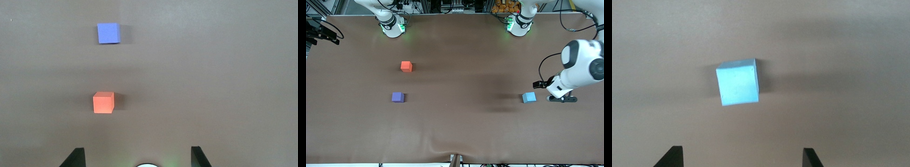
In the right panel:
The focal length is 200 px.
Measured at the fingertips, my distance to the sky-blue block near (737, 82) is 16.5 cm.
